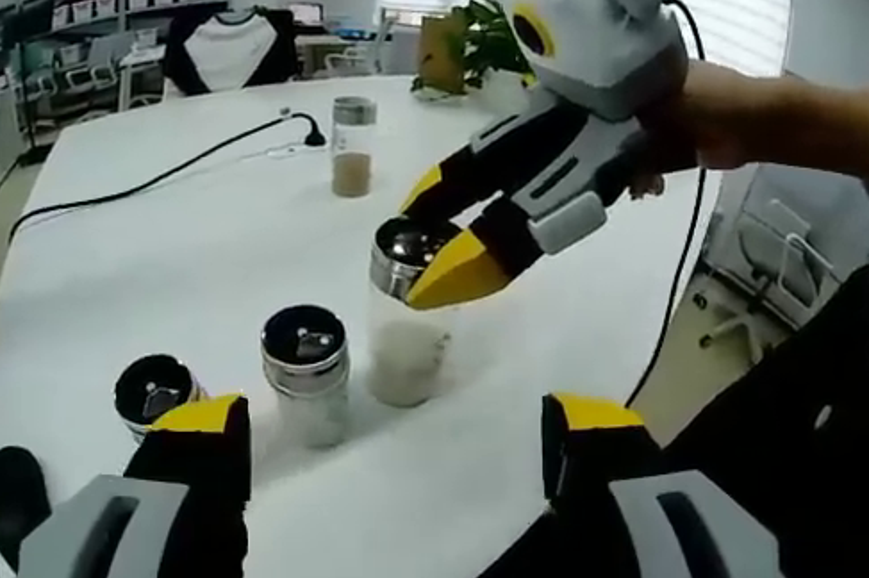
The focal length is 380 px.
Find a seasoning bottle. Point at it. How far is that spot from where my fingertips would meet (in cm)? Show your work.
Where the fingertips would meet: pixel (393, 380), depth ≈ 12.4 cm
Seasoning bottle: pixel (354, 113), depth ≈ 42.8 cm
Ahead = object depth - fingertip depth = 42.8 - 12.4 = 30.4 cm
Right of the fingertips ≈ -5.2 cm
Down from the fingertips ≈ -19.6 cm
Straight-line distance = sqrt(ahead^2 + right^2 + down^2) = sqrt(30.4^2 + (-5.2)^2 + (-19.6)^2) = 36.5 cm
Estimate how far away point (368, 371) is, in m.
0.258
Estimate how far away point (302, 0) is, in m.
4.381
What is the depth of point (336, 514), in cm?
16.8
